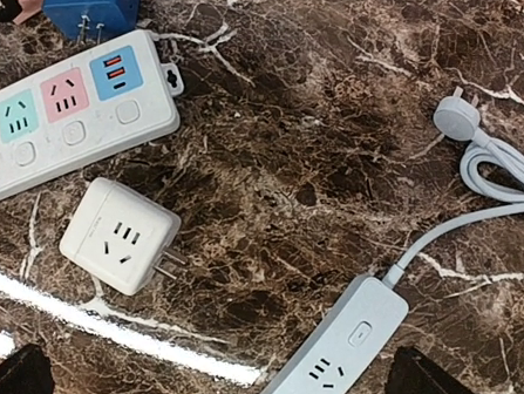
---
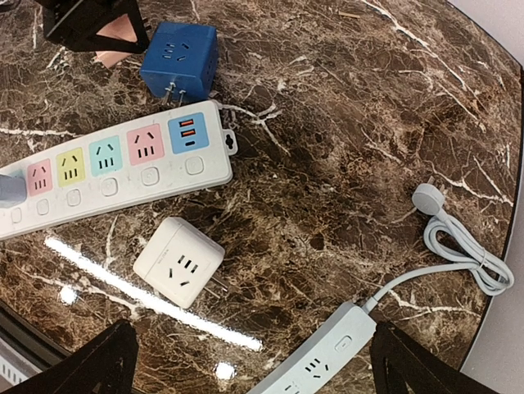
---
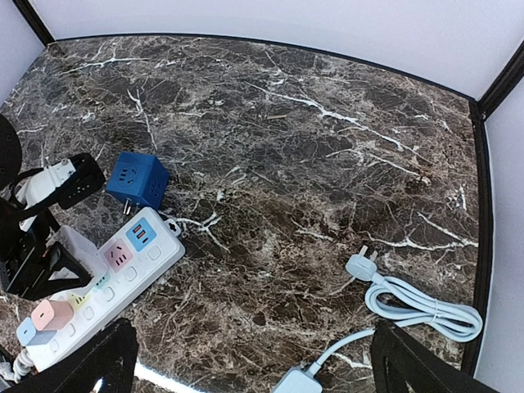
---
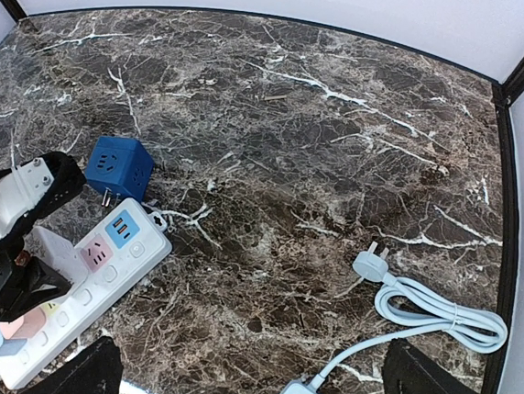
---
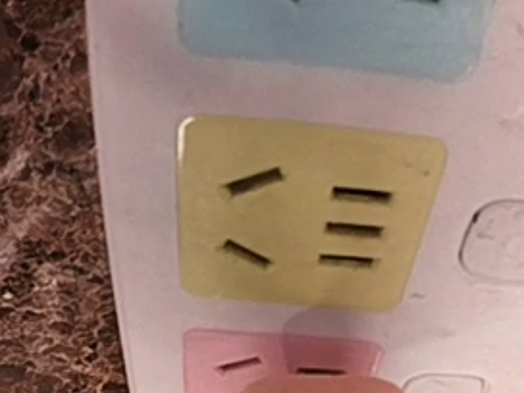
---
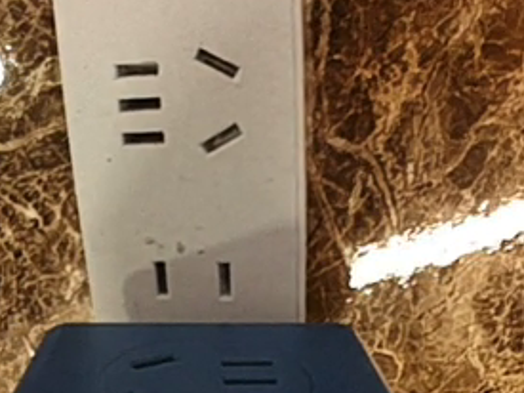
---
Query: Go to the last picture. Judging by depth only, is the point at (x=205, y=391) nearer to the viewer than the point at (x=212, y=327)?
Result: Yes.
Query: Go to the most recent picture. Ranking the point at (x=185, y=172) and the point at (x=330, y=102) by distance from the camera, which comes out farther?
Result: The farther one is the point at (x=330, y=102).
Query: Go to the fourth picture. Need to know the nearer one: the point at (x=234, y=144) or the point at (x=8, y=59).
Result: The point at (x=234, y=144), I think.
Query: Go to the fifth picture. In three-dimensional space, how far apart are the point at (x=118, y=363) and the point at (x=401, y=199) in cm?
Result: It's about 11.0 centimetres.
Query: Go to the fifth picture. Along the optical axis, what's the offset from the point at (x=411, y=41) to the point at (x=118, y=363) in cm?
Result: The point at (x=118, y=363) is 9.9 centimetres farther back.
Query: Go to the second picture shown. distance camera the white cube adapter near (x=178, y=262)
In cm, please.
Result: The depth is 21.1 centimetres.
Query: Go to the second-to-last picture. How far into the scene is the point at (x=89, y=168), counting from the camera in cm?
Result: The depth is 12.5 centimetres.
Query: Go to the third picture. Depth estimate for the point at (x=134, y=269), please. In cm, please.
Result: 31.7 centimetres or so.
